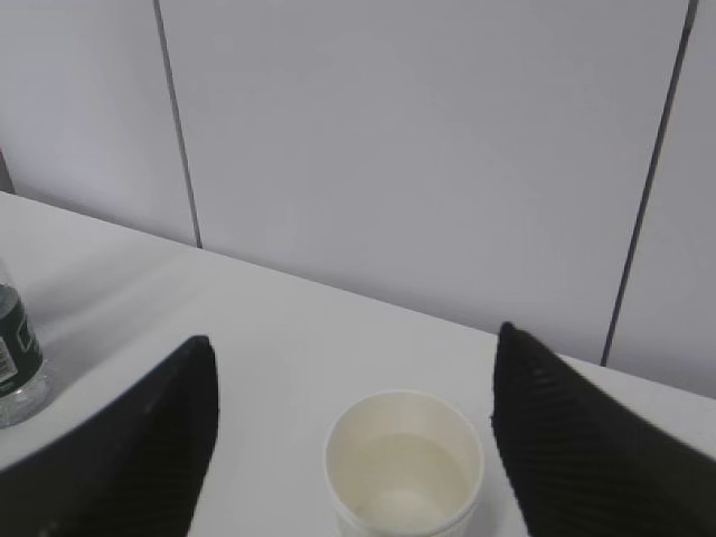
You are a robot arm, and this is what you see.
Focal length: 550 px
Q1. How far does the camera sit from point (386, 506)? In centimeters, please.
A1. 31.2 cm

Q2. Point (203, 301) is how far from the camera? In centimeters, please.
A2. 49.5 cm

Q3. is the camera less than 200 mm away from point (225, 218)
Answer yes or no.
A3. no

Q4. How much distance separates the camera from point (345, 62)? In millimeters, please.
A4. 409 mm

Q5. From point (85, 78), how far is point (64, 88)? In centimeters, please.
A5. 4.3 cm

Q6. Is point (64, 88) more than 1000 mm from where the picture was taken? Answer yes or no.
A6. no

